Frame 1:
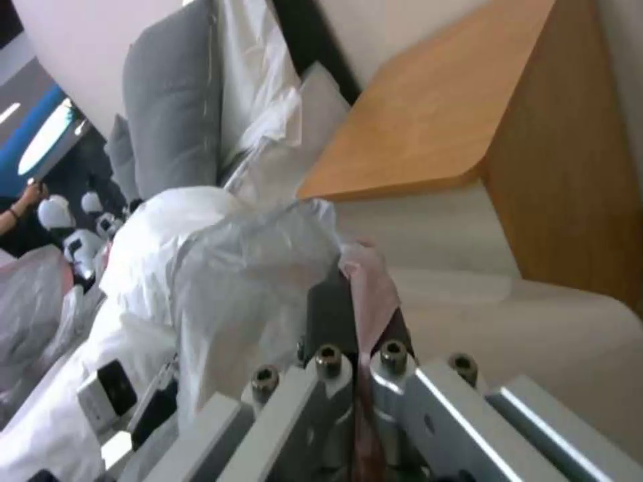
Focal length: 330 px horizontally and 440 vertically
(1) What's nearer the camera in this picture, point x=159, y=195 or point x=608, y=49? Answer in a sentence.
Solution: Comparing point x=159, y=195 and point x=608, y=49, the smaller distance from the camera belongs to point x=608, y=49.
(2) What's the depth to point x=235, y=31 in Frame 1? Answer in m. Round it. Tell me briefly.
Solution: Measured from the camera, point x=235, y=31 in Frame 1 is 0.72m away.
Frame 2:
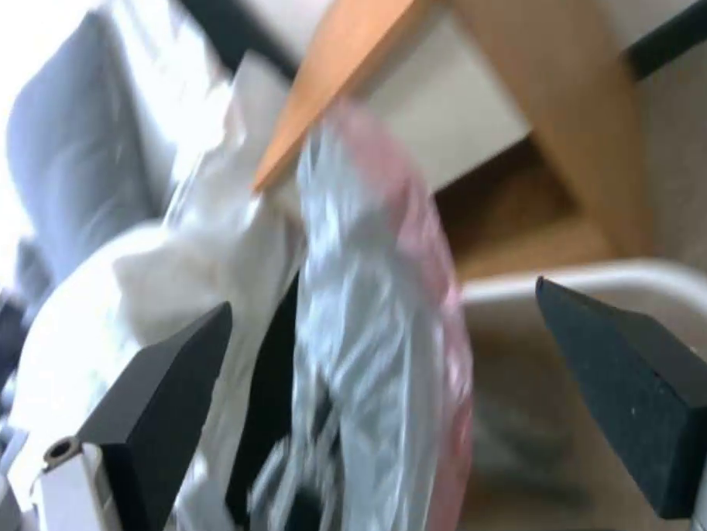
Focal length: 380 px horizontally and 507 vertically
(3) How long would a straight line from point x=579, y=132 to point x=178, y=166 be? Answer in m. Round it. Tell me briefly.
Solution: Point x=178, y=166 lies at a distance from point x=579, y=132 of about 0.65m.
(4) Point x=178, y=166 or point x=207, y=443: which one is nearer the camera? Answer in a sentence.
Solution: Comparing point x=178, y=166 with point x=207, y=443, the nearer to the camera is point x=207, y=443.
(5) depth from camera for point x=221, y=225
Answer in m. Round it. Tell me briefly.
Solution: The camera is separated from point x=221, y=225 by 0.63m.
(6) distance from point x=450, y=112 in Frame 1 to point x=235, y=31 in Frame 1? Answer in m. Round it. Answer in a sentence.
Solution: The Euclidean distance from point x=450, y=112 in Frame 1 to point x=235, y=31 in Frame 1 measures 0.52m.
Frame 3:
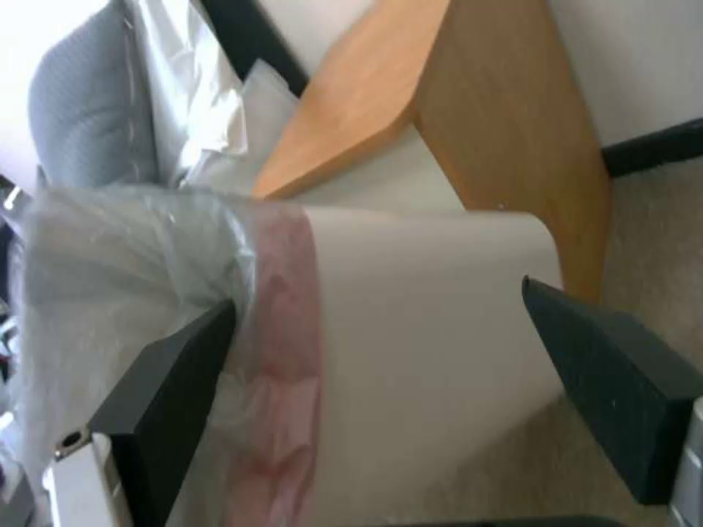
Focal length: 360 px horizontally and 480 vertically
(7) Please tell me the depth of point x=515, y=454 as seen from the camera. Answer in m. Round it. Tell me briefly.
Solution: From the lens, point x=515, y=454 is about 0.55m away.
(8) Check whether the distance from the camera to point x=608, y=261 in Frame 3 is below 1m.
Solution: Yes
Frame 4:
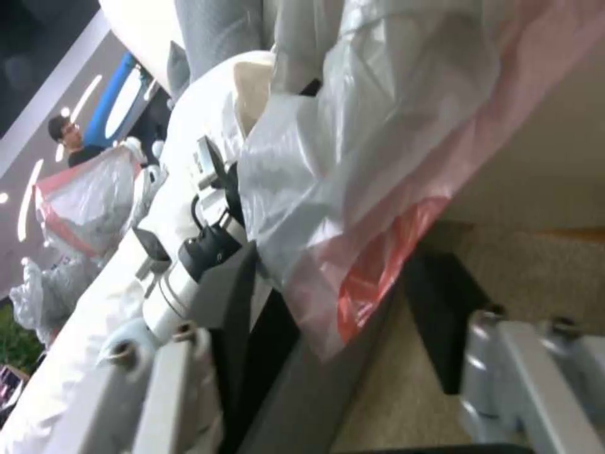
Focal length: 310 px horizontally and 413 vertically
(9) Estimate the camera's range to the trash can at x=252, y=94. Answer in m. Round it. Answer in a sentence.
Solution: The camera is separated from the trash can at x=252, y=94 by 0.44m.
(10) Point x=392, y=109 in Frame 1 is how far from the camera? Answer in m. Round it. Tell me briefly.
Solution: Measured from the camera, point x=392, y=109 in Frame 1 is 0.54m away.
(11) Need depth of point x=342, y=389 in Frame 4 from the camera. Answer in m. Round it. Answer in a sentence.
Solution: The estimated depth of point x=342, y=389 in Frame 4 from the camera is 0.73m.
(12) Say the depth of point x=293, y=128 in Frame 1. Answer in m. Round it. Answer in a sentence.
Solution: Relative to the camera, point x=293, y=128 in Frame 1 sits at a depth of 0.71m.
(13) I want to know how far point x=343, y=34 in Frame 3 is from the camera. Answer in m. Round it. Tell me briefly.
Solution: From the lens, point x=343, y=34 in Frame 3 is about 0.70m away.
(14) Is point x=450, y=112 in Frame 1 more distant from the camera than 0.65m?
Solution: No
